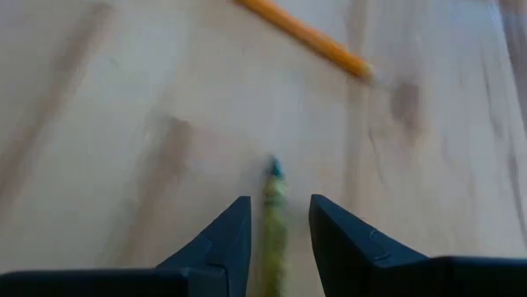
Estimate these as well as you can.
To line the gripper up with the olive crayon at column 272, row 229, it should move 0.2 cm left and 0.9 cm down.
